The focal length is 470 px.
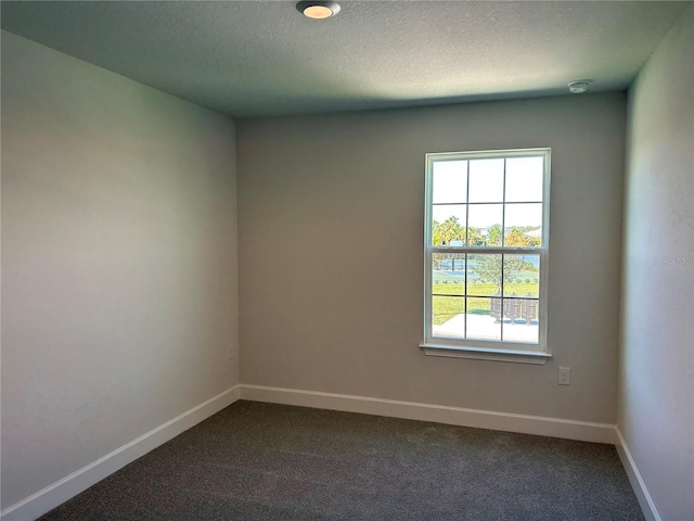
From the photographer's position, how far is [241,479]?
274 centimetres

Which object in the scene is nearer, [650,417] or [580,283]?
[650,417]

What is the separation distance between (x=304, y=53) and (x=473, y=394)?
2.61 meters

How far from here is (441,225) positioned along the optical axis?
3.59m

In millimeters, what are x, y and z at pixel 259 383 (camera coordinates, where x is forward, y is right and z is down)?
(4051, -750, 1057)

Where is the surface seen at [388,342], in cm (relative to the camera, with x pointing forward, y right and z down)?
(370, 33, 64)

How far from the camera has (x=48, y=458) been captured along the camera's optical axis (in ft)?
8.00

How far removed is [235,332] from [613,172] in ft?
10.2

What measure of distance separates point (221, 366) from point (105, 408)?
3.79 ft

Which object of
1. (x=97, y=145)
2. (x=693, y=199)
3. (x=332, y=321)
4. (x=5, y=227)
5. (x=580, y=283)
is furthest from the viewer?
(x=332, y=321)

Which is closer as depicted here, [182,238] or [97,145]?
[97,145]

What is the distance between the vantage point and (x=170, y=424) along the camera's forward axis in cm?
328

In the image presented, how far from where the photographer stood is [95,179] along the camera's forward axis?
2693 mm

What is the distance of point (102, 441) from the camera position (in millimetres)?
2760

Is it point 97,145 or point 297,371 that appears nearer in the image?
point 97,145

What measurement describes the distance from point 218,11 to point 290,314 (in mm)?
2455

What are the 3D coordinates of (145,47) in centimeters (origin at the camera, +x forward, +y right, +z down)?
(239, -102, -108)

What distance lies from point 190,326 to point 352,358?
1284mm

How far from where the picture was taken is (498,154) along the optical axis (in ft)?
11.2

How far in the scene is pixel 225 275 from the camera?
153 inches

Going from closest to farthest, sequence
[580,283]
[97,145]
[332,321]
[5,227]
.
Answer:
[5,227] < [97,145] < [580,283] < [332,321]

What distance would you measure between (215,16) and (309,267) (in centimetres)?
215

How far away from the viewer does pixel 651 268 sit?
7.87ft
